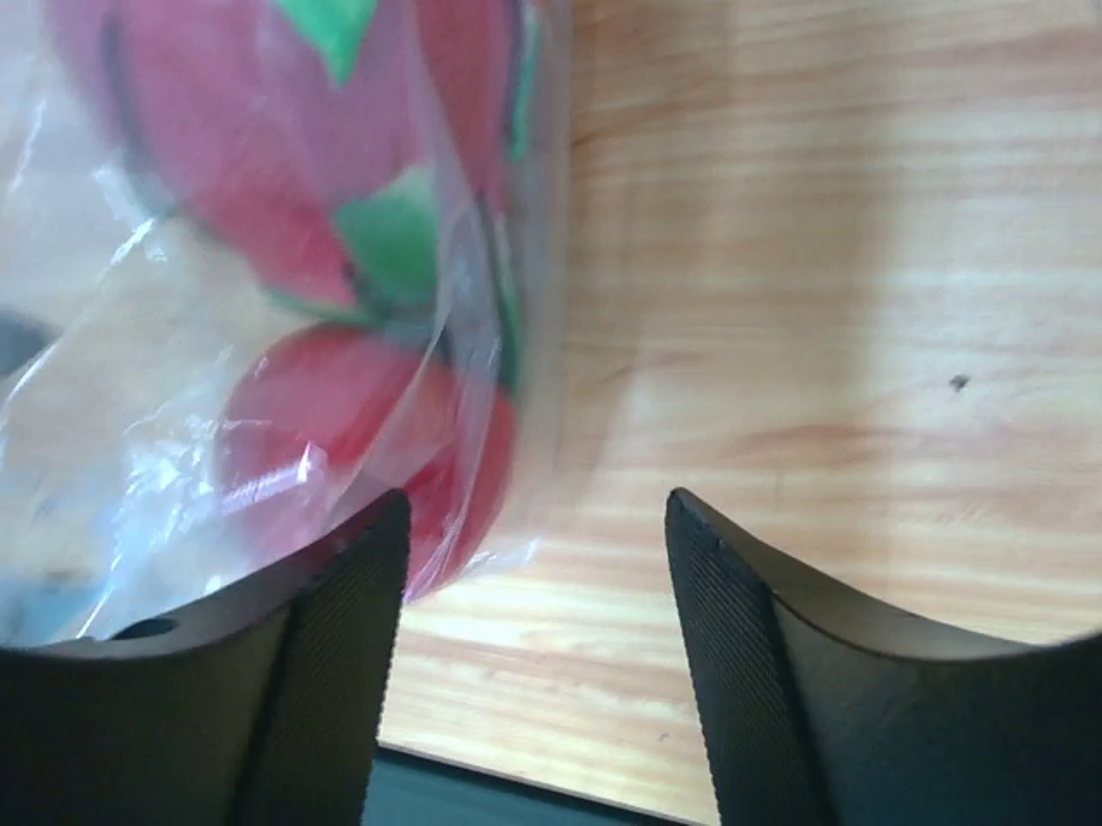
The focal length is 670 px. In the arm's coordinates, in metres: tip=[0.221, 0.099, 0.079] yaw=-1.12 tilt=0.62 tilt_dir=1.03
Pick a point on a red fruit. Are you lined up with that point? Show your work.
Red fruit: at (338, 417)
Spot straight below the gripper: (617, 407)
Offset right in the picture ≈ -0.045 m
Offset up in the picture ≈ 0.017 m
Picture right, in the arm's axes = (cos(yaw), sin(yaw)) = (cos(-1.12), sin(-1.12)) = (0.436, -0.900)
Picture up, in the arm's axes = (-sin(yaw), cos(yaw)) = (0.900, 0.436)
Move = offset right × picture right + offset up × picture up = -0.045 × (0.436, -0.900) + 0.017 × (0.900, 0.436) = (-0.004, 0.048) m
Goal = tip + move = (0.221, 0.099) + (-0.004, 0.048) = (0.217, 0.147) m
Distance to move = √((-0.004)² + 0.048²) = 0.048 m
Lined up (within 0.02 m)? 0.048 ≥ 0.02, so no
